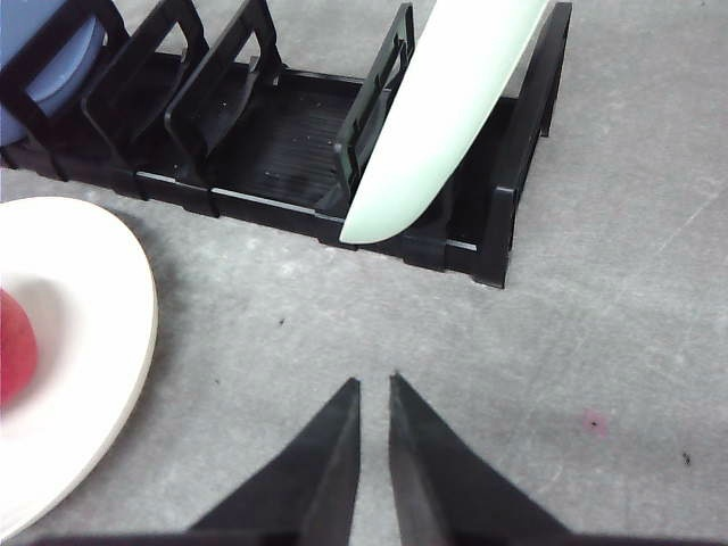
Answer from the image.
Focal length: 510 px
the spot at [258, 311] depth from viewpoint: 11.0 inches
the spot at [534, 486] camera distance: 8.6 inches
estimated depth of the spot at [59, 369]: 11.1 inches
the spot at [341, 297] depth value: 10.9 inches
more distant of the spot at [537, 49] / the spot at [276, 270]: The spot at [276, 270]
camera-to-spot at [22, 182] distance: 14.2 inches
